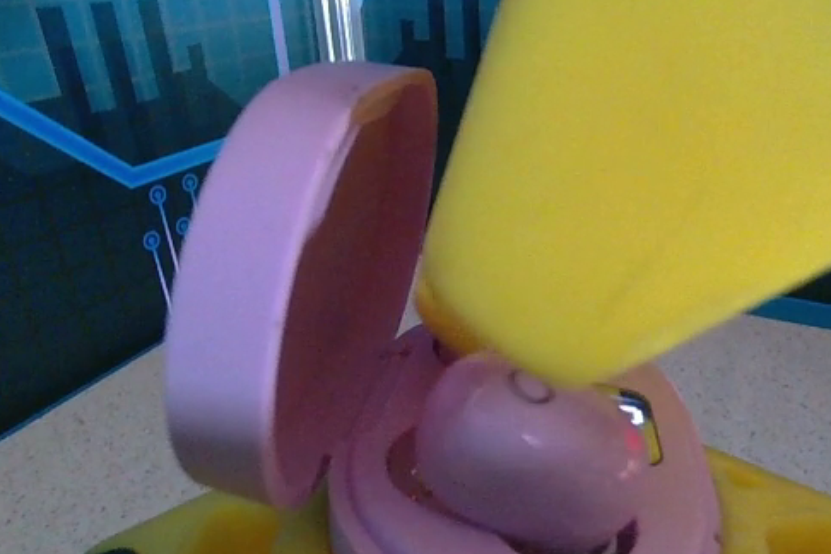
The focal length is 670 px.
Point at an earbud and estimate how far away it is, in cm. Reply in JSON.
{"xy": [539, 465], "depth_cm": 5.2}
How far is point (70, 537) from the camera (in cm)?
41.0
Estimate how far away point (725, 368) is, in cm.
56.1
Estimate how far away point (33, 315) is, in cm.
53.0
